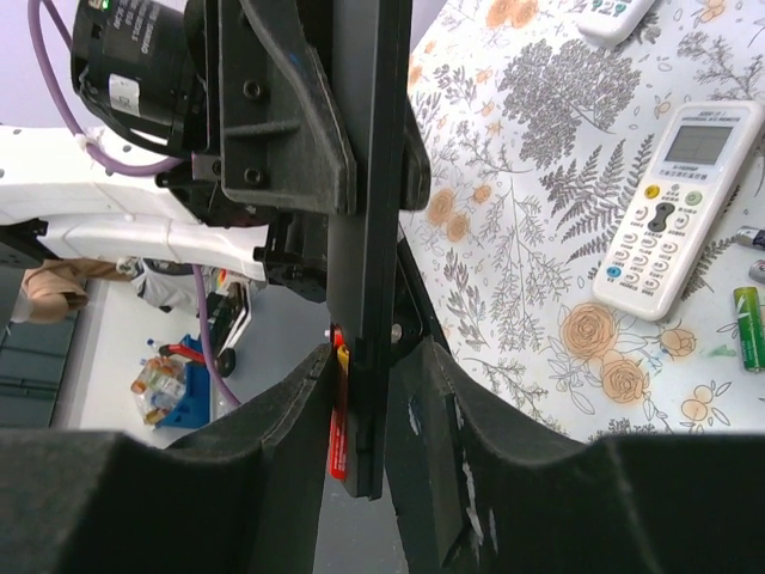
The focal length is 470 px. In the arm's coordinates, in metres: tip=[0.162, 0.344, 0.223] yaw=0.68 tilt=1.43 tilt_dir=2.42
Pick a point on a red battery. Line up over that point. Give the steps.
Red battery: pixel (341, 413)
Going straight down, the gripper lands at: (378, 352)
Gap right in the picture: about -0.005 m
Gap up in the picture: about -0.019 m
Picture right, in the arm's axes = (cos(yaw), sin(yaw)) = (cos(0.68), sin(0.68)) = (0.778, 0.629)
Picture up, in the arm's axes = (-sin(yaw), cos(yaw)) = (-0.629, 0.778)
Move = gap right * picture right + gap up * picture up = -0.005 * (0.778, 0.629) + (-0.019) * (-0.629, 0.778) = (0.008, -0.018) m
Goal = tip + move = (0.162, 0.344) + (0.008, -0.018) = (0.170, 0.326) m
Length of the move = sqrt(0.008^2 + (-0.018)^2) = 0.01970 m
Lined up already (within 0.02 m)? 0.01970 < 0.02, so yes
